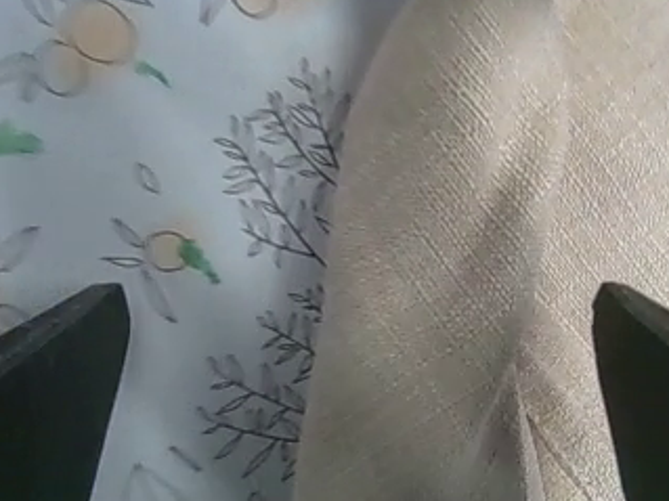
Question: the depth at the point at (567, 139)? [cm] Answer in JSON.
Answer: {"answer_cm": 16.8}

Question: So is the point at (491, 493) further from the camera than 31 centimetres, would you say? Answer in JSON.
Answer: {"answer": false}

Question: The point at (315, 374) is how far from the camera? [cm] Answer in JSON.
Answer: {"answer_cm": 15.4}

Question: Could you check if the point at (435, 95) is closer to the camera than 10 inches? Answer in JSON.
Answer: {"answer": true}

